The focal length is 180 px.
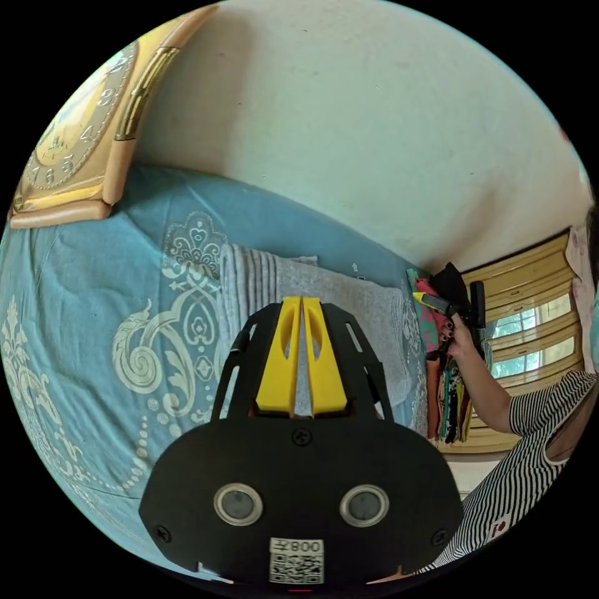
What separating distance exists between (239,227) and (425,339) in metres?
1.082

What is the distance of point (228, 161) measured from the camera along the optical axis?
323 mm

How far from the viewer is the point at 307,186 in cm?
45.4

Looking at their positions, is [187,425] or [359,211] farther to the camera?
[359,211]

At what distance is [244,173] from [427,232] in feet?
2.936

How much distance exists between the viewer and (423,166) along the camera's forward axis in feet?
1.171

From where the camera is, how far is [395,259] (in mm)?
902

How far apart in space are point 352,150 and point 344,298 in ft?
1.318

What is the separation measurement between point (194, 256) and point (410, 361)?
945mm

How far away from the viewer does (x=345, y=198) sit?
1.685ft

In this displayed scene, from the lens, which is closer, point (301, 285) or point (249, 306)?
point (249, 306)

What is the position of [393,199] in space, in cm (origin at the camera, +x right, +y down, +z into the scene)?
(33.9, -38.2, 52.1)

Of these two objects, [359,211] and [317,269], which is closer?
[317,269]

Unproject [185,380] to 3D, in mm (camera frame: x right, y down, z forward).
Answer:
(-188, 125, 233)

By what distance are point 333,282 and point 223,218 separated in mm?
303

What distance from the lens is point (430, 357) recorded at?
88.7 centimetres

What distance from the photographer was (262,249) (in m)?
0.374

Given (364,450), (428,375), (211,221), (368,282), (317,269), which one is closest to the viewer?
(364,450)

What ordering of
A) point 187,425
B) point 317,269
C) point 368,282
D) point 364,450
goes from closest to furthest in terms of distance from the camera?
point 364,450 < point 187,425 < point 317,269 < point 368,282

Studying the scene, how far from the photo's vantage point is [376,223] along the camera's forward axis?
66.2cm

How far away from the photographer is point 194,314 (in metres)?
0.268

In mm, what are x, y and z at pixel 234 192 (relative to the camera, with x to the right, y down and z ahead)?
(-166, -278, 365)

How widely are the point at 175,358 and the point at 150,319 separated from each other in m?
0.076
